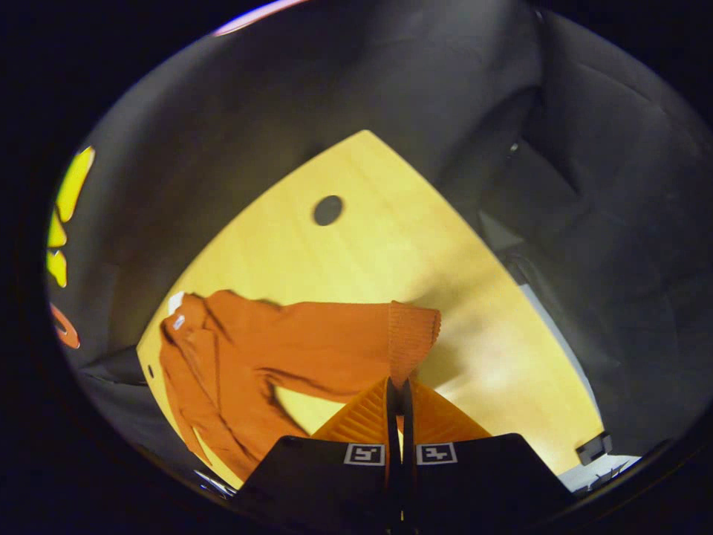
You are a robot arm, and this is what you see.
> Give the 3D distance separating the table at (384, 245) and the sleeve at (324, 349). In cm, please. Reply in plain English.
The table at (384, 245) and the sleeve at (324, 349) are 15.5 cm apart.
> Give the depth of the point at (301, 210) relative to the camera. In cm, please. Reply in plain English.
Looking through the camera, the point at (301, 210) is about 33.8 cm away.
> What depth does the camera see the table at (384, 245) at? In cm, please. Reply in plain English.
In this image, the depth of the table at (384, 245) is roughly 27.1 cm.
> What is the Euclidean distance between the point at (313, 361) and the point at (328, 405)? In cm, please. Reply in plain English.
Going straight from the point at (313, 361) to the point at (328, 405) covers 6.7 cm.
> I'd like the distance from the camera to the sleeve at (324, 349). In cm, please. Reply in plain English.
Seen from the camera, the sleeve at (324, 349) lies at a depth of 26.4 cm.
> What depth does the camera see the point at (454, 247) at? In cm, please. Reply in plain English.
The distance between the lens and the point at (454, 247) is 23.9 cm.
